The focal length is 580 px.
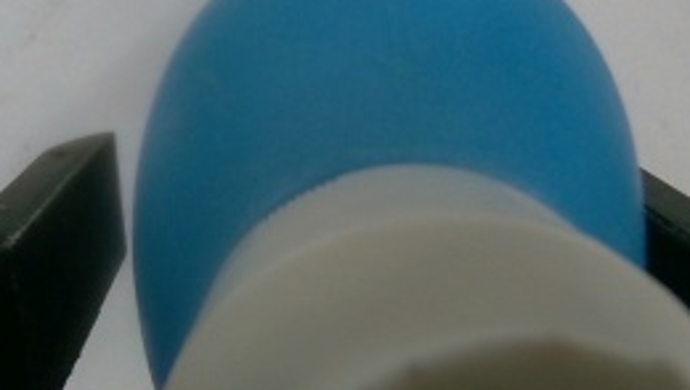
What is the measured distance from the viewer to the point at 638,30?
0.212 metres

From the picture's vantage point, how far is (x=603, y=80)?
0.699ft

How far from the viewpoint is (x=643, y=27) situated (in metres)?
0.212

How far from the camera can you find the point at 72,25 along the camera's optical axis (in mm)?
198

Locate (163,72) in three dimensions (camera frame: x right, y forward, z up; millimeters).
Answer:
(-68, 205, 45)

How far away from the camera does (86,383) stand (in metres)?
0.238

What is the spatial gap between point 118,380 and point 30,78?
13.0cm

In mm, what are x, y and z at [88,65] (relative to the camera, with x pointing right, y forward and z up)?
(-96, 202, 49)

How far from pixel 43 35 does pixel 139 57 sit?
37 mm

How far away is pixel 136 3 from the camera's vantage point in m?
0.197

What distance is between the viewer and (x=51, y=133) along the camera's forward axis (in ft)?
0.683

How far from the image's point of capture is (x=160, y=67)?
0.670ft

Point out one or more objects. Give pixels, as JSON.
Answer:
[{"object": "white cap", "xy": [447, 351]}]
